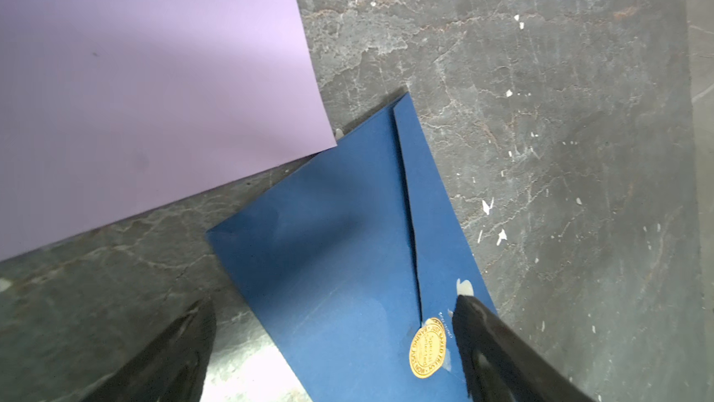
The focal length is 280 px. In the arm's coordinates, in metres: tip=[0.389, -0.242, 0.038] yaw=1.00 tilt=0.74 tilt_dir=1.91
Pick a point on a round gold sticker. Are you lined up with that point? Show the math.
Round gold sticker: pixel (427, 348)
Spot straight below the gripper: (308, 296)
Gap right in the picture ≈ 0.068 m
Gap up in the picture ≈ -0.036 m
Picture right, in the arm's axes = (cos(yaw), sin(yaw)) = (cos(1.00), sin(1.00)) = (0.540, 0.841)
Picture up, in the arm's axes = (-sin(yaw), cos(yaw)) = (-0.841, 0.540)
Move = gap right * picture right + gap up * picture up = 0.068 * (0.540, 0.841) + (-0.036) * (-0.841, 0.540) = (0.067, 0.038) m
Goal = tip + move = (0.389, -0.242) + (0.067, 0.038) = (0.456, -0.204) m
Distance to move = sqrt(0.067^2 + 0.038^2) = 0.077 m
Lined up (within 0.02 m)? 0.077 >= 0.02, so no
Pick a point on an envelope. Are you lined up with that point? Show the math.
Envelope: pixel (344, 255)
Spot straight below the gripper: (308, 296)
Gap right in the picture ≈ 0.017 m
Gap up in the picture ≈ 0.014 m
Picture right, in the arm's axes = (cos(yaw), sin(yaw)) = (cos(1.00), sin(1.00)) = (0.540, 0.841)
Picture up, in the arm's axes = (-sin(yaw), cos(yaw)) = (-0.841, 0.540)
Move = gap right * picture right + gap up * picture up = 0.017 * (0.540, 0.841) + 0.014 * (-0.841, 0.540) = (-0.003, 0.022) m
Goal = tip + move = (0.389, -0.242) + (-0.003, 0.022) = (0.386, -0.220) m
Distance to move = sqrt((-0.003)^2 + 0.022^2) = 0.022 m
Lined up (within 0.02 m)? 0.022 >= 0.02, so no
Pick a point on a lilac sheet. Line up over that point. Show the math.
Lilac sheet: pixel (126, 80)
Spot straight below the gripper: (308, 296)
Gap right in the picture ≈ -0.064 m
Gap up in the picture ≈ 0.073 m
Picture right, in the arm's axes = (cos(yaw), sin(yaw)) = (cos(1.00), sin(1.00)) = (0.540, 0.841)
Picture up, in the arm's axes = (-sin(yaw), cos(yaw)) = (-0.841, 0.540)
Move = gap right * picture right + gap up * picture up = -0.064 * (0.540, 0.841) + 0.073 * (-0.841, 0.540) = (-0.096, -0.014) m
Goal = tip + move = (0.389, -0.242) + (-0.096, -0.014) = (0.293, -0.256) m
Distance to move = sqrt((-0.096)^2 + (-0.014)^2) = 0.097 m
Already lined up (within 0.02 m)? 0.097 >= 0.02, so no
